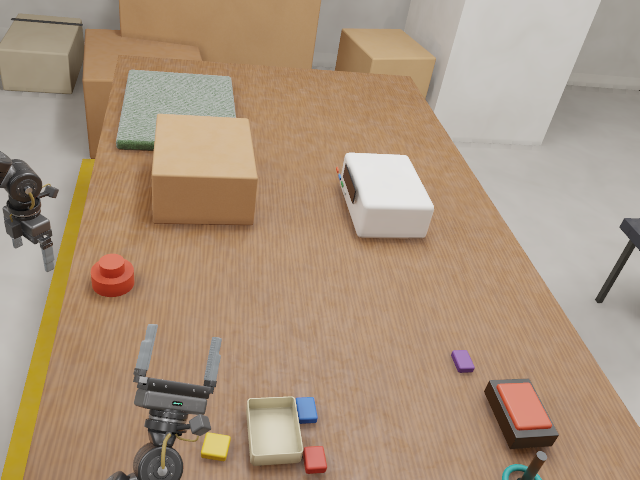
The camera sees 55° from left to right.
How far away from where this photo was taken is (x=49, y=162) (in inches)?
142.63

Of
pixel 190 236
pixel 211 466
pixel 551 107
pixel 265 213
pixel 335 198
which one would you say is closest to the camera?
pixel 211 466

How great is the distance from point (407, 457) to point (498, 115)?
3.53 meters

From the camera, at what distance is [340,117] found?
2.90 m

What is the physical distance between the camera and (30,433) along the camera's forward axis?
2.24 m

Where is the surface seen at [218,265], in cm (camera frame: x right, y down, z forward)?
(-32.3, 8.1, 195.0)

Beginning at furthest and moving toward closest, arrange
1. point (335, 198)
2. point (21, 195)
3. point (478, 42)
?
1. point (478, 42)
2. point (335, 198)
3. point (21, 195)

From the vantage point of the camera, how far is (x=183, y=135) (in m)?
2.16

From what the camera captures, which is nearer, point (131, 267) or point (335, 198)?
point (131, 267)

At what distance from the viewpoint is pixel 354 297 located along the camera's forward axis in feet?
6.31

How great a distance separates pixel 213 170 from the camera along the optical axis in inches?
79.22

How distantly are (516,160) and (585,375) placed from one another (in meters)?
2.95

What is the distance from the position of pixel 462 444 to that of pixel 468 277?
0.68m

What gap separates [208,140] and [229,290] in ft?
1.95

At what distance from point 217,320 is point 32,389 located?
1.09 m

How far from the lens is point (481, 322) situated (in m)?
1.92

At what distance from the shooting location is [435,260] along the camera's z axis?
84.03 inches

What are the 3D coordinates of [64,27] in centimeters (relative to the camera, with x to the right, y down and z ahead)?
(-186.6, -155.2, 447.0)

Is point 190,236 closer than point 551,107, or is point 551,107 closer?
point 190,236

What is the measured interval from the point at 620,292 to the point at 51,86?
3.89 metres

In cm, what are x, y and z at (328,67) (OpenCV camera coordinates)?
(7.5, -151.5, 537.5)

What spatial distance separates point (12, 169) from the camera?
1280 mm
